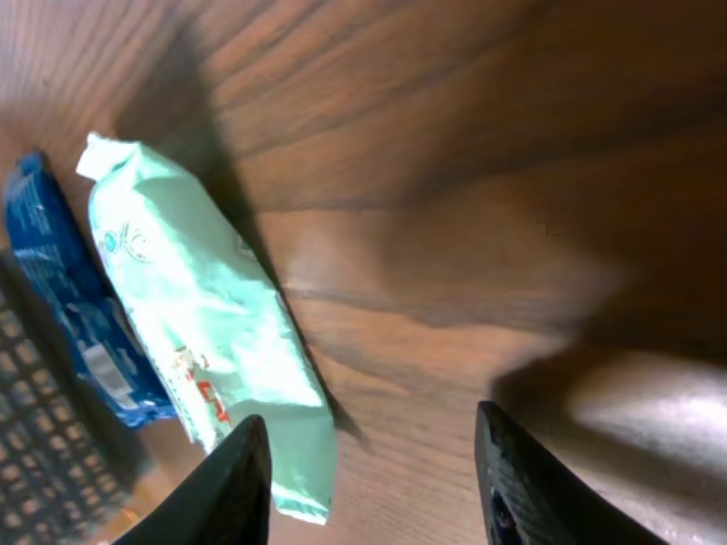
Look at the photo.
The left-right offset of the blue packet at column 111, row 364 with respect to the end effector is 152 mm to the left.
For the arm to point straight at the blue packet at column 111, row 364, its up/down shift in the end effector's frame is 106 mm down.
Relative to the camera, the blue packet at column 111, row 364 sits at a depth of 300 mm.
